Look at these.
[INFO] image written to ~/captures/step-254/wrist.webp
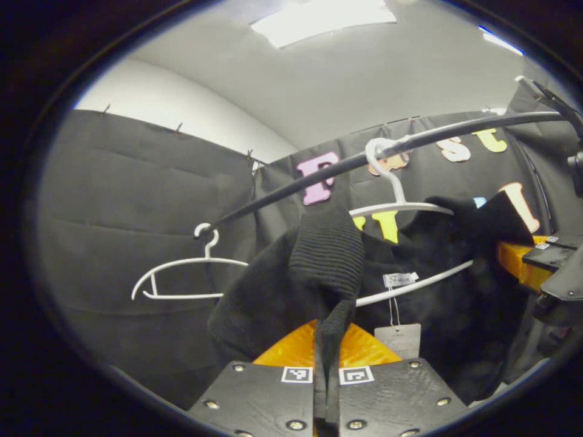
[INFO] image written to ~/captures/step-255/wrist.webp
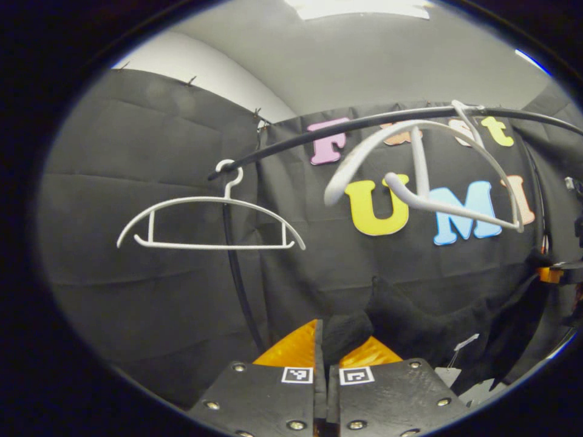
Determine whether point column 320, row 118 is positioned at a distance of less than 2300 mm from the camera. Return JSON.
{"result": true}
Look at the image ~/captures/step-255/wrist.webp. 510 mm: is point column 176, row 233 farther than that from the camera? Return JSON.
{"result": true}
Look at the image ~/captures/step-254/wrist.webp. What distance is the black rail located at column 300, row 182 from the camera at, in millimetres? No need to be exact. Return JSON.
{"result_mm": 294}
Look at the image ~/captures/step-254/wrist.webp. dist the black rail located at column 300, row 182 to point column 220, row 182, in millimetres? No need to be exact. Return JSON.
{"result_mm": 1098}
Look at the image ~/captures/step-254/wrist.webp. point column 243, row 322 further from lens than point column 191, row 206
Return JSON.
{"result": false}
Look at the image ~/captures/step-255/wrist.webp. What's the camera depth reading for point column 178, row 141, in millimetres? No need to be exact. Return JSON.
{"result_mm": 770}
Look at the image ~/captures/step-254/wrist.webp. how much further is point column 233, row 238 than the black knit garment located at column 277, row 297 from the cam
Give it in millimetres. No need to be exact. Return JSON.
{"result_mm": 975}
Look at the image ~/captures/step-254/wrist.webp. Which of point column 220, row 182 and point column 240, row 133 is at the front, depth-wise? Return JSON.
{"result": "point column 220, row 182"}
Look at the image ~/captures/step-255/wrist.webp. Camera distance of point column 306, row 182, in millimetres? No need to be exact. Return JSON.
{"result_mm": 1072}
